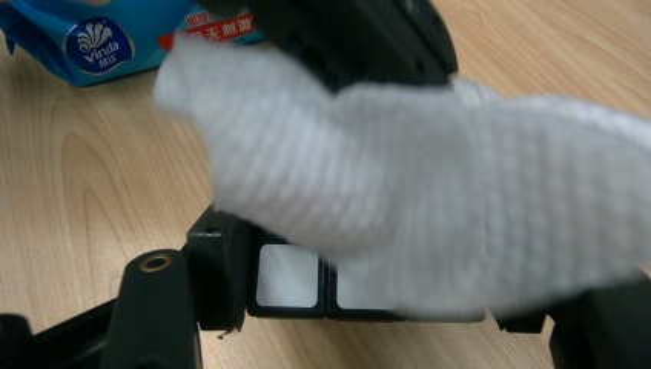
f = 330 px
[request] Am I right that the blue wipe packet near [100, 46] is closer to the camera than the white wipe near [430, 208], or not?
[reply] no
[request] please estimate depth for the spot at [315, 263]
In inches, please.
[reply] About 3.2 in.
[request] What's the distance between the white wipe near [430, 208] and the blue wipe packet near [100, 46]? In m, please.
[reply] 0.197 m or so.
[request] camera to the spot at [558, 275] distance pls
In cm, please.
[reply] Somewhere near 6.0 cm.
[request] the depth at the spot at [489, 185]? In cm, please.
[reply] Its depth is about 6.0 cm.
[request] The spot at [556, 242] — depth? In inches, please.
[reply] It's about 2.3 in away.
